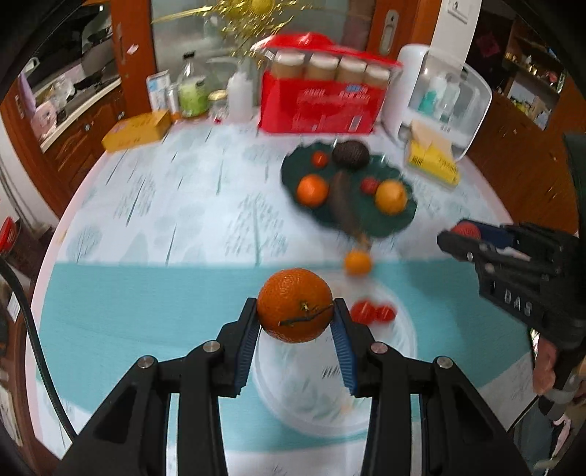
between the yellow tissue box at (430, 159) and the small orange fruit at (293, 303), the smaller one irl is the small orange fruit.
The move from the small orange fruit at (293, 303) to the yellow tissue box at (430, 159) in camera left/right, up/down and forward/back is 299 mm to the right, 217 mm up and 292 mm forward.
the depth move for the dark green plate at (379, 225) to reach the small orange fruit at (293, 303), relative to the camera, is closer
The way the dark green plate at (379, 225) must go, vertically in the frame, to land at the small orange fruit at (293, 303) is down.
